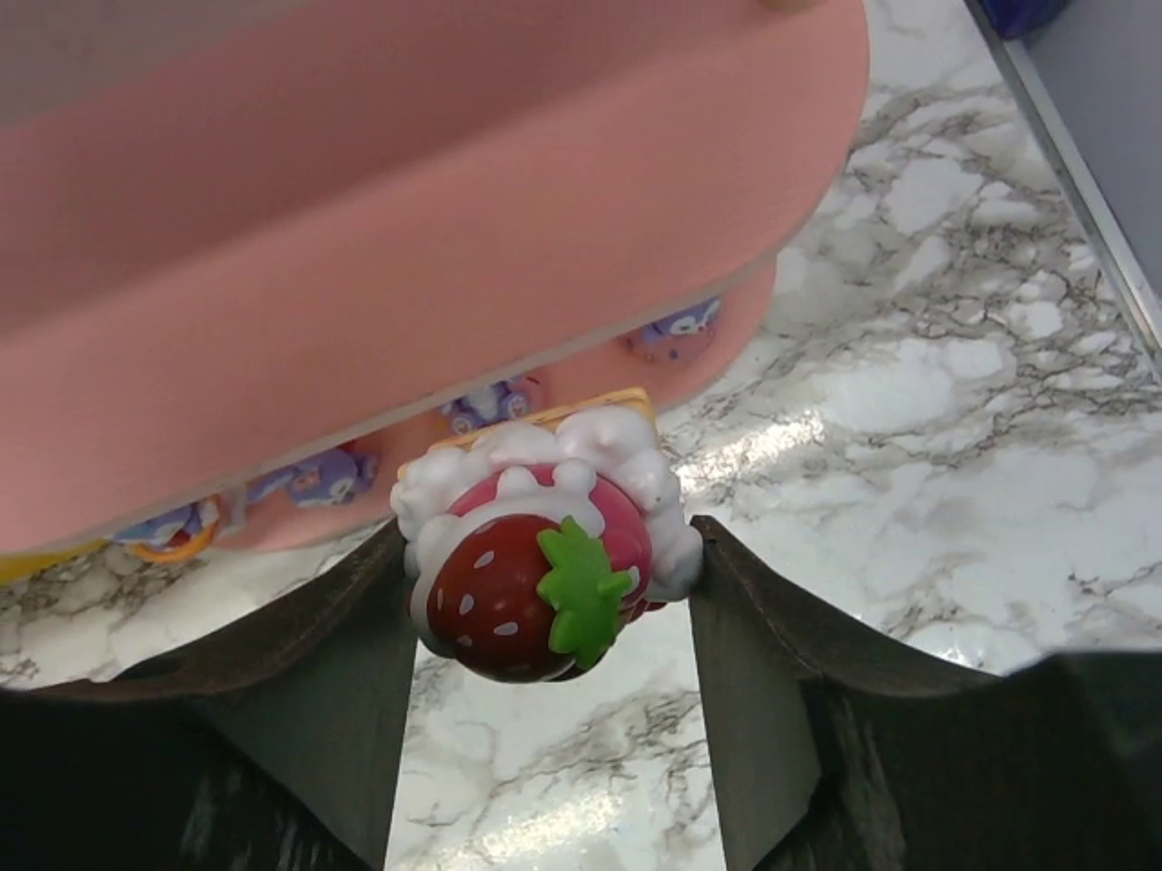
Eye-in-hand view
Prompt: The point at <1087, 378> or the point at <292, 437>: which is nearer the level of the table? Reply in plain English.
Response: It's the point at <1087, 378>.

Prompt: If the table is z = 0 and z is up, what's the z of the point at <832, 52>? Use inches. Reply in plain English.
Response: It's 7.6 inches up.

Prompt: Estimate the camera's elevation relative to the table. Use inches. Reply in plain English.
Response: It's 16.3 inches up.

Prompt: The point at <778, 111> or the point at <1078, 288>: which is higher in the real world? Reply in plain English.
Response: It's the point at <778, 111>.

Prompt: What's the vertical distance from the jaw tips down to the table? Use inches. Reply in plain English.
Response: The tips are 10.4 inches up.

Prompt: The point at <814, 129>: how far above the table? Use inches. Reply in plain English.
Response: It's 7.6 inches up.

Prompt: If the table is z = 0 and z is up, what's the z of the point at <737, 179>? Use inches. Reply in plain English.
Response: It's 7.6 inches up.

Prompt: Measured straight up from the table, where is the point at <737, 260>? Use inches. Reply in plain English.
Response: It's 7.6 inches up.

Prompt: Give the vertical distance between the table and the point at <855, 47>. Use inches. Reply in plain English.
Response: It's 7.6 inches up.

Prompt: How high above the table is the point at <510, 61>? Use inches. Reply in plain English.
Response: Its height is 7.6 inches.

